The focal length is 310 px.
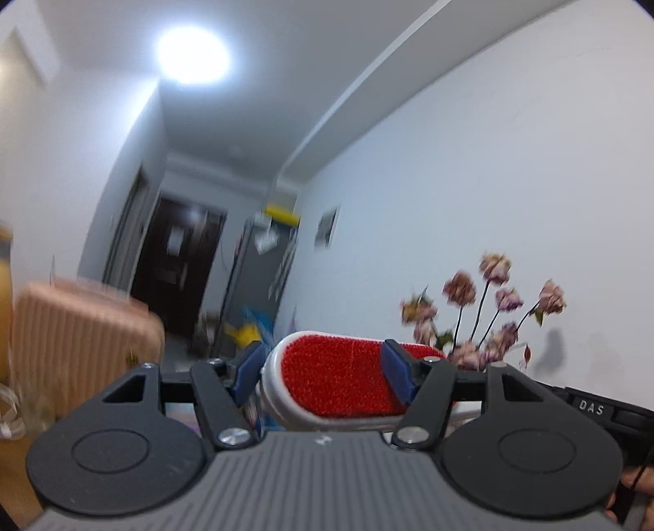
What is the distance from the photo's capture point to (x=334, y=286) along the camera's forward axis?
2.038 metres

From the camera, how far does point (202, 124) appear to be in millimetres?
3011

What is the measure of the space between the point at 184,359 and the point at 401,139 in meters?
3.412

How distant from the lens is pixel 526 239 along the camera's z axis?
806 mm

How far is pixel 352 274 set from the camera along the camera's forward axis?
1863 millimetres

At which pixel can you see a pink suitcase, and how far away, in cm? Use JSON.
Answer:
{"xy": [82, 335], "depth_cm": 36.6}

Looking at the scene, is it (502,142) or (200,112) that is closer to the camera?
(502,142)

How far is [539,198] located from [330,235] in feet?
5.611

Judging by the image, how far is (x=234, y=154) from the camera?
143.86 inches

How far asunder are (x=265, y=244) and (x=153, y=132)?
1880mm

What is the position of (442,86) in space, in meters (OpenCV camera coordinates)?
(0.678, -1.074, 1.435)

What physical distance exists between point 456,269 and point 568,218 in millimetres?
483

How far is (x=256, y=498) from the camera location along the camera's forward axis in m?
0.041

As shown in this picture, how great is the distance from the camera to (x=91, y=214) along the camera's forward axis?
6.466 ft

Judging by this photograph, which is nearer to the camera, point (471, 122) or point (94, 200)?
point (471, 122)

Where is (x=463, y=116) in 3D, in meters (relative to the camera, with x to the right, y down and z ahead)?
(0.659, -0.745, 1.216)

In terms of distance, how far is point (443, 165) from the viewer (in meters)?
1.292

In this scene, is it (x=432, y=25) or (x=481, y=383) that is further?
(x=432, y=25)
